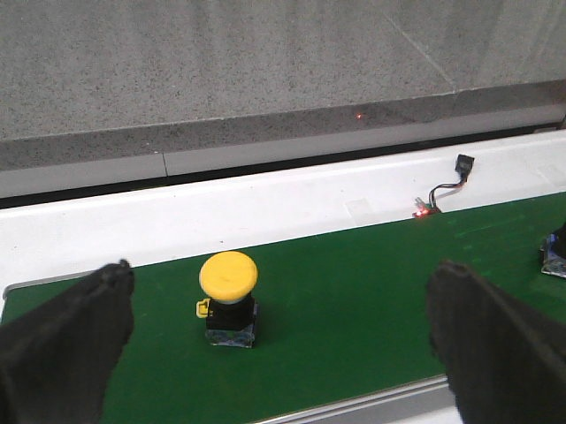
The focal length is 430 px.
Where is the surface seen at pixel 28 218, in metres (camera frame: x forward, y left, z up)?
(0.507, 0.296, -0.030)

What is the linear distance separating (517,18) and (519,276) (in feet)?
1.776

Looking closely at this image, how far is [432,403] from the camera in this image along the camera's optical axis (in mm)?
372

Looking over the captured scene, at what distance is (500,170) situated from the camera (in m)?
0.592

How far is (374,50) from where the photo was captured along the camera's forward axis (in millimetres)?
638

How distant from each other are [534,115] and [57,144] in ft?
2.090

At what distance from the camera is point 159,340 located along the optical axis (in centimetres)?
33.1

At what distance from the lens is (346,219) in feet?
1.699

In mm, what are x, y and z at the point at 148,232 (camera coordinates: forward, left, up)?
(494, 154, -46)

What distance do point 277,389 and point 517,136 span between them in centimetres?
54.4

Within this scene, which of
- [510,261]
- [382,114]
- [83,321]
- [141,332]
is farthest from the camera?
[382,114]

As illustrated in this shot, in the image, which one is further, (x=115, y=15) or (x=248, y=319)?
(x=115, y=15)

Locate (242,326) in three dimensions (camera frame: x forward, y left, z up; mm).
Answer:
(307, 29, -95)

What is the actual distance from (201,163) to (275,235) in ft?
0.469

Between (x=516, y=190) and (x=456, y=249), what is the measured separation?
8.78 inches

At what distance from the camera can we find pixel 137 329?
0.338m

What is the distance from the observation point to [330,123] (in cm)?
54.5

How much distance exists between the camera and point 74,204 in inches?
20.68

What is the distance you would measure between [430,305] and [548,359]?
1.57 inches

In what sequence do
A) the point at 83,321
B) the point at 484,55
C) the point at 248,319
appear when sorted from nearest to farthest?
1. the point at 83,321
2. the point at 248,319
3. the point at 484,55

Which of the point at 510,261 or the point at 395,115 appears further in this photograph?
the point at 395,115

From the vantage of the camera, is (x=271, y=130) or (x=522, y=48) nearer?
(x=271, y=130)

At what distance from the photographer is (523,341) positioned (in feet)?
0.234
